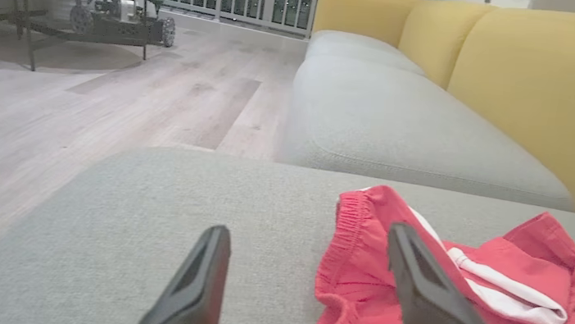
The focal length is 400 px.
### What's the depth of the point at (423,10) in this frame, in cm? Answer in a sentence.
The estimated depth of the point at (423,10) from the camera is 249.2 centimeters.

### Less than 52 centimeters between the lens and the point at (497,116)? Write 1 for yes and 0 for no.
0

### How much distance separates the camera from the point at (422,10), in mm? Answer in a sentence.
In camera coordinates, the point at (422,10) has a depth of 2534 millimeters.

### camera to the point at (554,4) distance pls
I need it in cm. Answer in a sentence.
The camera sees the point at (554,4) at a depth of 164.1 centimeters.

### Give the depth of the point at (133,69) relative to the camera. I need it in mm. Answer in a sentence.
Measured from the camera, the point at (133,69) is 2304 millimeters away.

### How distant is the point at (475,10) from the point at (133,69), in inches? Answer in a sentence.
The point at (133,69) and the point at (475,10) are 69.3 inches apart.

